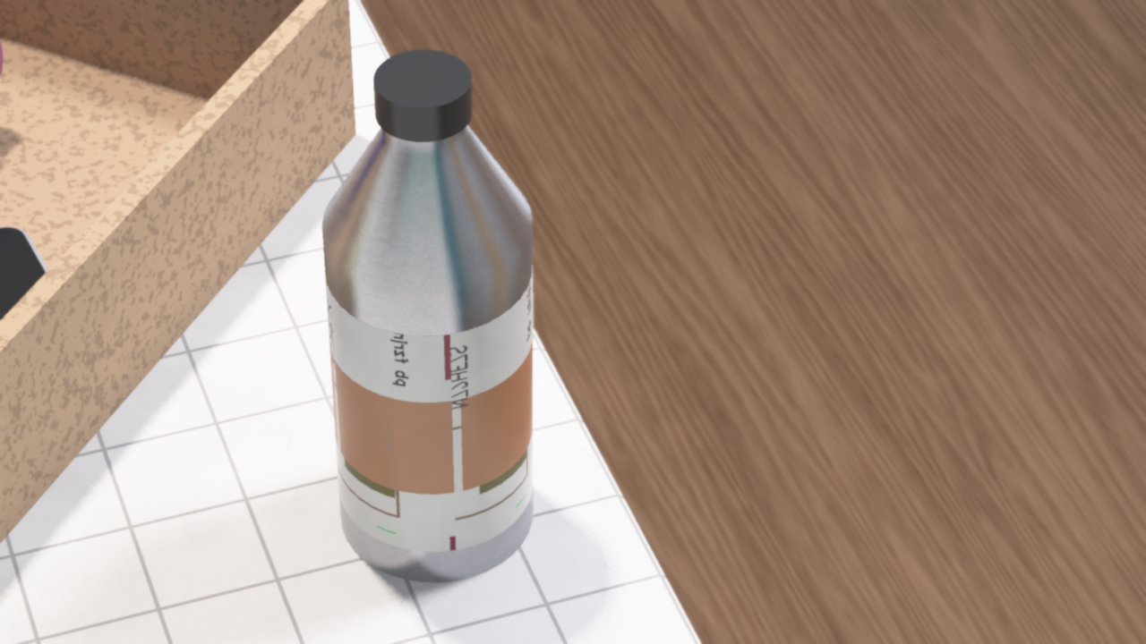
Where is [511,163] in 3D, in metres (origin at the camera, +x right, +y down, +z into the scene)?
(-0.055, -0.141, 2.547)

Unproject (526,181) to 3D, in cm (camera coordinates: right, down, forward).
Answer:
(-4.1, -12.5, 252.8)

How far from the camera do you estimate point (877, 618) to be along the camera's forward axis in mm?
2135

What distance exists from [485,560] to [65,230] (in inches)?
9.58

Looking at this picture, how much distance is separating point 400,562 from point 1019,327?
148.7 centimetres

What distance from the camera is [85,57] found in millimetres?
1184

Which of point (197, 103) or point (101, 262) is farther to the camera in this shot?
point (197, 103)

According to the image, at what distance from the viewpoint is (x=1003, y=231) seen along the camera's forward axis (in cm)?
248.1

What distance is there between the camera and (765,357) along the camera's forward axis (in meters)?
2.35

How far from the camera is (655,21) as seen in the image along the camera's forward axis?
2.71m

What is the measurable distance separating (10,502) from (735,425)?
4.444ft

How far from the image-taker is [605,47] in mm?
2681

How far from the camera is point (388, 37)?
2691mm

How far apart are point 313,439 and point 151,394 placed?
64mm

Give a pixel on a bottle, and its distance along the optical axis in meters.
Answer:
(431, 334), 0.894 meters

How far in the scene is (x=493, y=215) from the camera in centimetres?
88.7

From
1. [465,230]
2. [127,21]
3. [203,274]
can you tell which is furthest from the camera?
[127,21]

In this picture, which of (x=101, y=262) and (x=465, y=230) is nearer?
(x=465, y=230)
